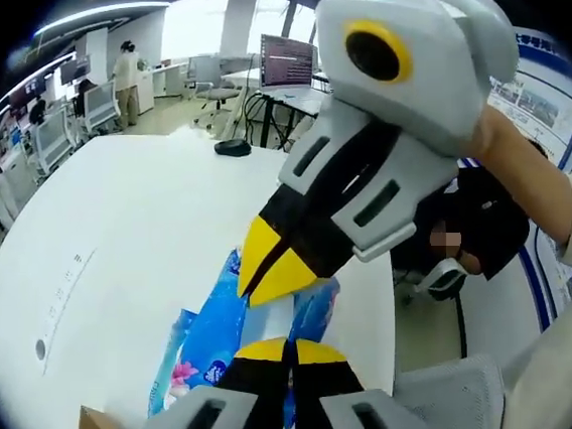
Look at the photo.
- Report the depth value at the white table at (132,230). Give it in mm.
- The white table at (132,230) lies at roughly 334 mm from the camera.
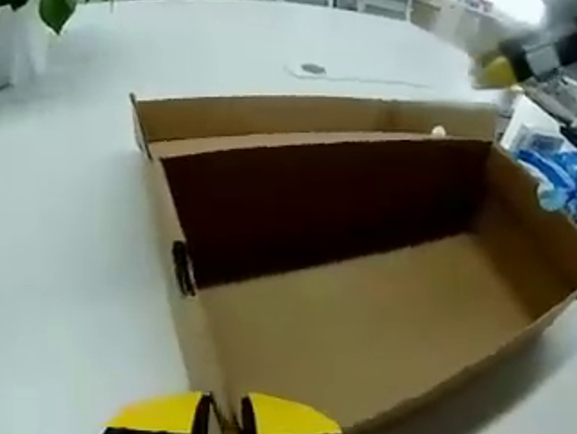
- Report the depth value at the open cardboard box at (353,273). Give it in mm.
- The open cardboard box at (353,273) lies at roughly 278 mm from the camera.
